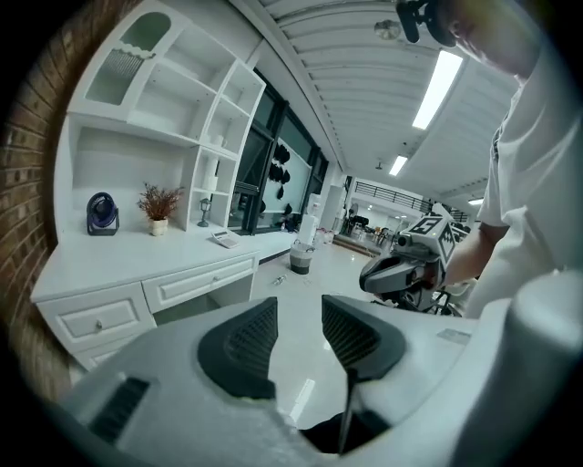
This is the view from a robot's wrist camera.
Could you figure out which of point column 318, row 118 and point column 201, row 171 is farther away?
point column 318, row 118
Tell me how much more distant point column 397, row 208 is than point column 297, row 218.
3.3 feet
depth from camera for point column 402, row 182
12.6 feet
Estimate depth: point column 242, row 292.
3.0 feet
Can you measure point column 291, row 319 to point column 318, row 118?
10.3 feet
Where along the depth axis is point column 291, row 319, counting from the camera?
4.0 feet
